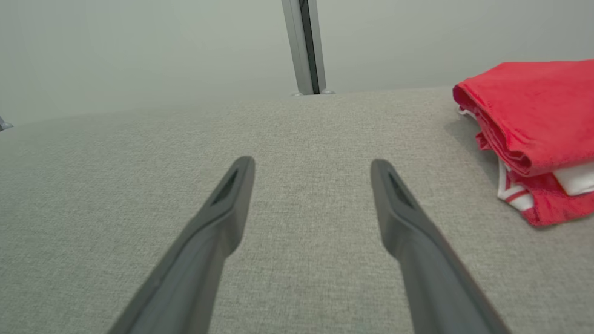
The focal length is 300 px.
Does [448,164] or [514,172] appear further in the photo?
[448,164]

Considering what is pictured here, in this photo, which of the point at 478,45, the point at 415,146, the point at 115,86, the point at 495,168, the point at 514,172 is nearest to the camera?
the point at 514,172

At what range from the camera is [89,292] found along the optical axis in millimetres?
206

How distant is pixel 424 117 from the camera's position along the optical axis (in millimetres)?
314

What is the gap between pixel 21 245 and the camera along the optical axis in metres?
0.255

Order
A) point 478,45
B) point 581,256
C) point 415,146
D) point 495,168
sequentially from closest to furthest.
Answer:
point 581,256 < point 495,168 < point 415,146 < point 478,45

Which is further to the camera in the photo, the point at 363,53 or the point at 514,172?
the point at 363,53

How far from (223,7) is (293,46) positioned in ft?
0.576

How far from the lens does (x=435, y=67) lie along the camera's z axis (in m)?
0.642

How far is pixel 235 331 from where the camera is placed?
168 mm

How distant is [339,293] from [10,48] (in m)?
1.068

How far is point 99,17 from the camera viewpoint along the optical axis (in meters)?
0.705

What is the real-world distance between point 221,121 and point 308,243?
24.0cm

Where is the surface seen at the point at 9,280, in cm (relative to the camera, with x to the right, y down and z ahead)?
(-21.2, 8.4, 22.8)

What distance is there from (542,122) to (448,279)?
201 millimetres

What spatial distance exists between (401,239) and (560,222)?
0.176 metres

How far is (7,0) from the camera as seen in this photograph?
710mm

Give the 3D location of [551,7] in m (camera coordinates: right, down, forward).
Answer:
(0.502, -0.314, 0.524)

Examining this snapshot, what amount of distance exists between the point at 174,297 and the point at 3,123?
1257mm

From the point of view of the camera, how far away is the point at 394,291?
168mm

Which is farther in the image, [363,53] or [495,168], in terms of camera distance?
[363,53]

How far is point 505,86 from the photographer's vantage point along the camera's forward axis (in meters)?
0.233

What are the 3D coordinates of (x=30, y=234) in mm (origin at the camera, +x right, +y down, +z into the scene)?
(-228, 58, 264)
